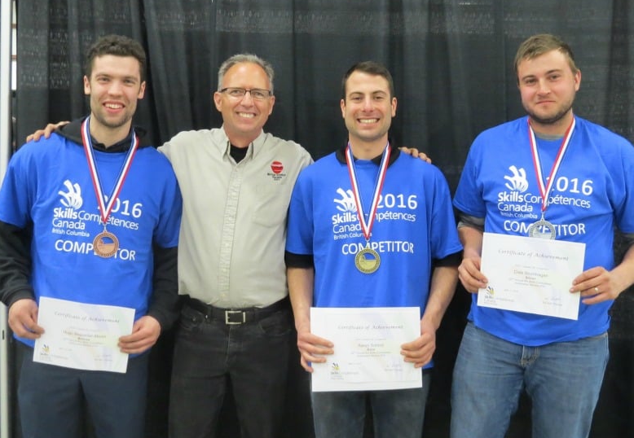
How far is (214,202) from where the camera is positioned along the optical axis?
7.18ft

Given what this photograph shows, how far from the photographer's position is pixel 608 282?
1.87 m

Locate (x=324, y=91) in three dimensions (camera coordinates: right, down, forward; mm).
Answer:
(37, -613, 2639)

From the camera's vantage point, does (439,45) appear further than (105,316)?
Yes

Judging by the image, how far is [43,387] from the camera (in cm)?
198

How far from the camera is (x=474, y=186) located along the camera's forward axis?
6.97 feet

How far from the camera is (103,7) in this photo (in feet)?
8.44

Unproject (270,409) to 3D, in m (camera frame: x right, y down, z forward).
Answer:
(-0.19, 0.76, 2.19)

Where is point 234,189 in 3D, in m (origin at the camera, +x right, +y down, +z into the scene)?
(-0.33, -0.12, 2.19)

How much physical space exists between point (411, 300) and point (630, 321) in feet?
4.31

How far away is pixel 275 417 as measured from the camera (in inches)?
87.2

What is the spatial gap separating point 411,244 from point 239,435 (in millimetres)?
1381

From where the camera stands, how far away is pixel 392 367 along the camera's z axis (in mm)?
1911

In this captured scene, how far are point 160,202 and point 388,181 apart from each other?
0.87 meters

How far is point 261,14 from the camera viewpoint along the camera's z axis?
260 cm

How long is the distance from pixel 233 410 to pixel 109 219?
3.96 feet

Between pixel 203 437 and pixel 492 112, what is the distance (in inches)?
76.0

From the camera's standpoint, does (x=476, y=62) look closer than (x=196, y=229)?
No

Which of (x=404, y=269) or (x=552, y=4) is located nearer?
(x=404, y=269)

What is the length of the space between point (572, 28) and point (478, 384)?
1724 mm

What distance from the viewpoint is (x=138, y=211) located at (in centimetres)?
203
